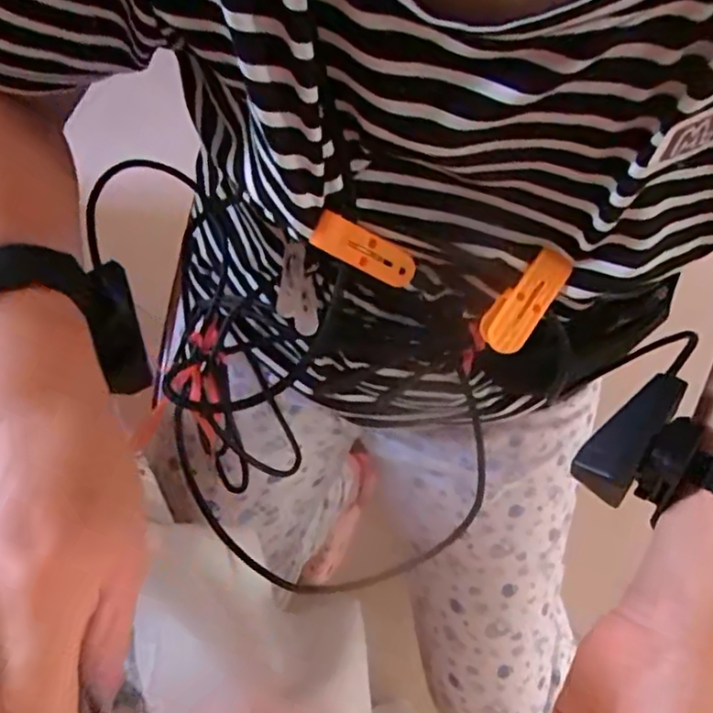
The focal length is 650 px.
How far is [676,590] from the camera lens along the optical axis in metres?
0.285

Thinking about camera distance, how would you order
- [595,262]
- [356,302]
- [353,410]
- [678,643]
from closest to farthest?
[678,643], [595,262], [356,302], [353,410]

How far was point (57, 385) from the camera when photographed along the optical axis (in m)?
0.260

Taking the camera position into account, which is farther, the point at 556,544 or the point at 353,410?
the point at 556,544

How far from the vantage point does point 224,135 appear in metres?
0.356

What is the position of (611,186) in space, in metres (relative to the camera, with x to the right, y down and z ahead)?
(0.108, -0.072, 0.275)

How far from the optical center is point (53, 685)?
0.189 meters

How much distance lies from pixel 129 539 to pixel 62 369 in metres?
0.081

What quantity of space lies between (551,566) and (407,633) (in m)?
0.257

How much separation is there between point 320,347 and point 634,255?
217 mm

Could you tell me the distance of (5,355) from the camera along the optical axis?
0.867ft

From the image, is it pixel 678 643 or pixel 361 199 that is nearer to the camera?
pixel 678 643

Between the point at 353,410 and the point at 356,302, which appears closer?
the point at 356,302

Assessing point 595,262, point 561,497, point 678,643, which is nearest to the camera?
point 678,643

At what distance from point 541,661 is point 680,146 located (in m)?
0.483

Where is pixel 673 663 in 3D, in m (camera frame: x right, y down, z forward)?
(0.131, 0.127, 0.267)

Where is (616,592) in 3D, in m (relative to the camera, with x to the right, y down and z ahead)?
(0.379, 0.344, 0.942)

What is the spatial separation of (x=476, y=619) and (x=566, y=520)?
120 mm

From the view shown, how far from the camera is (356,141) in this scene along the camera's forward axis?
295mm

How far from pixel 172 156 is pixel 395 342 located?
0.333 metres

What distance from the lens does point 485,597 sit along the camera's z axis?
556mm

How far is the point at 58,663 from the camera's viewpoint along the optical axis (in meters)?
0.192

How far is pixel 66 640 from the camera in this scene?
0.196 meters
